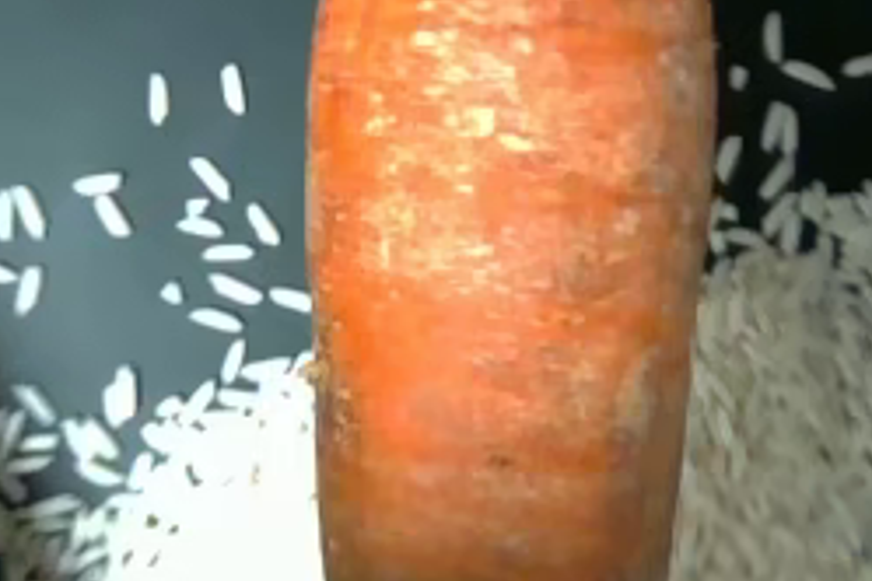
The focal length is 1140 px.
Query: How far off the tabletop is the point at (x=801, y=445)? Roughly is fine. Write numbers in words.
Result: Zero centimetres.
